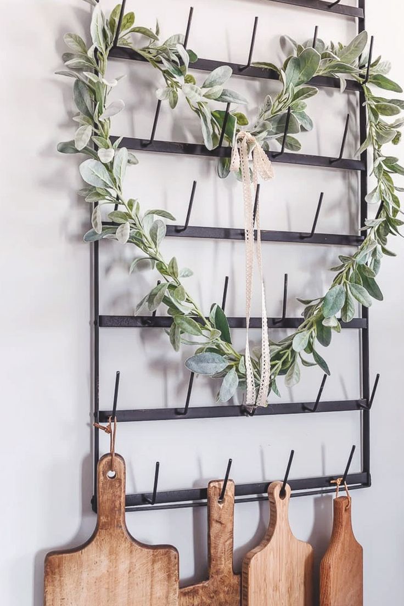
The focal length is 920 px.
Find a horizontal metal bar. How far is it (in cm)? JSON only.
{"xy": [231, 321], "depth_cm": 160.3}
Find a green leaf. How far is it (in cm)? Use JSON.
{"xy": [206, 363], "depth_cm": 151.1}
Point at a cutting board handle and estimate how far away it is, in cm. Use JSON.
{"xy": [220, 528], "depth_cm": 156.7}
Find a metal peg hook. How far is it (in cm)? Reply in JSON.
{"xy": [188, 209], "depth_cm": 157.9}
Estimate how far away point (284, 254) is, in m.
1.676
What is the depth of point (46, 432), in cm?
152.3
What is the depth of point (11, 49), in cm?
151.5
